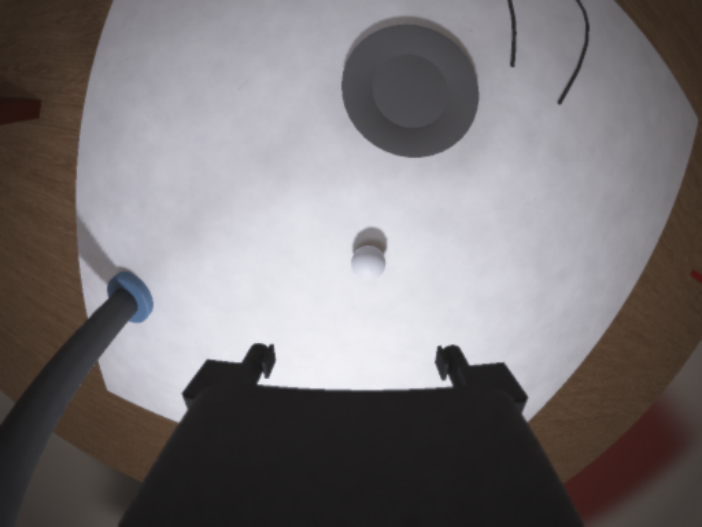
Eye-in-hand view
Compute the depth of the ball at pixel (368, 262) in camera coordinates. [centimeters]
About 34.5 cm.
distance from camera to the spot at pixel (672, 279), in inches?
About 50.2 in.
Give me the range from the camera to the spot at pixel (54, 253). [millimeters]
About 1060 mm.
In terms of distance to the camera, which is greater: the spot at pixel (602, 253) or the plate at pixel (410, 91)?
The spot at pixel (602, 253).
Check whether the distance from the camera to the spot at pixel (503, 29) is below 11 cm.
No.
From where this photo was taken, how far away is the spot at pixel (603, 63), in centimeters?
About 25.7 cm.
